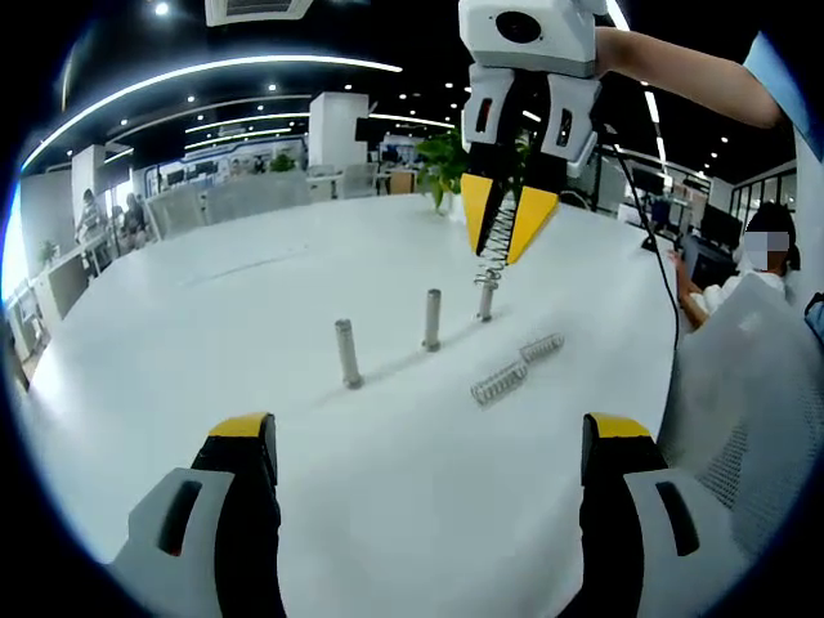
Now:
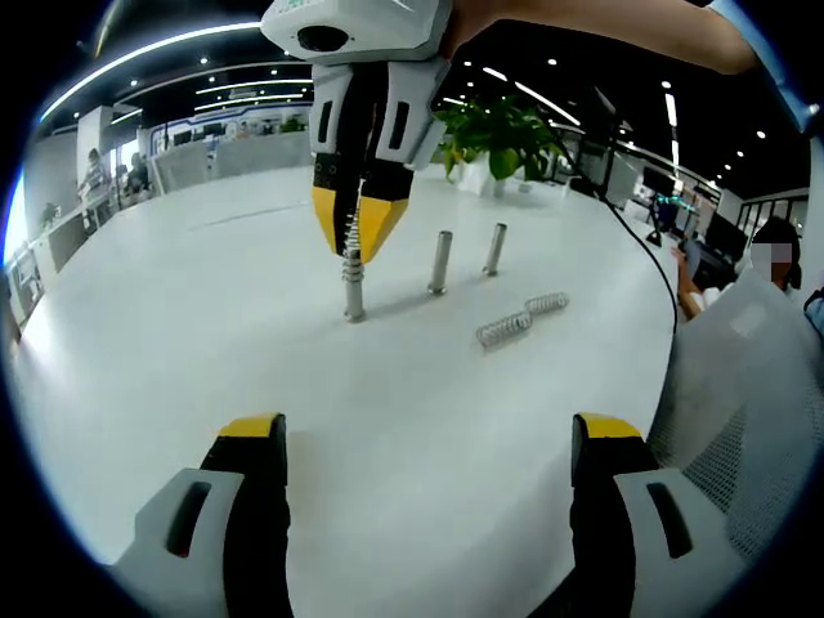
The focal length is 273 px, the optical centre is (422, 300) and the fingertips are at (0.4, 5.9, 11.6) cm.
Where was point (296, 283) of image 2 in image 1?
[295, 347]
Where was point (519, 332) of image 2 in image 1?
[515, 382]
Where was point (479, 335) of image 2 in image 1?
[475, 394]
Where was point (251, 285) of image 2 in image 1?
[253, 348]
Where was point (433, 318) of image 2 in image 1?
[429, 376]
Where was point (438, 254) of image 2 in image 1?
[429, 312]
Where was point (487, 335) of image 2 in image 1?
[482, 393]
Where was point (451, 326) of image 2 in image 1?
[447, 383]
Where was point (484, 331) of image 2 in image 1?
[479, 390]
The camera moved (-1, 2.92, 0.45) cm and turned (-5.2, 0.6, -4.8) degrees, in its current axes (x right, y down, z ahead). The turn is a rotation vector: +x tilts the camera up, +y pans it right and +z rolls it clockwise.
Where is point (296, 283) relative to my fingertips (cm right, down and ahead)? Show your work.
Match in image 1: (295, 347)
Lens distortion: too large to triangulate
Depth by eye ≈ 24.7 cm
Right of the camera ≈ -12.3 cm
Down from the camera ≈ -1.7 cm
Offset = (right, down, depth) − fingertips = (-12.3, -1.7, 24.7) − (0.4, 5.9, 11.6) = (-12.7, -7.6, 13.1) cm
Between the fingers? no
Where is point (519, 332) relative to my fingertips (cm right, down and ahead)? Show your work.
Match in image 1: (515, 382)
Lens distortion: too large to triangulate
Depth by eye ≈ 22.2 cm
Right of the camera ≈ 8.3 cm
Down from the camera ≈ 2.7 cm
Offset = (right, down, depth) − fingertips = (8.3, 2.7, 22.2) − (0.4, 5.9, 11.6) = (7.9, -3.2, 10.6) cm
Between the fingers? no
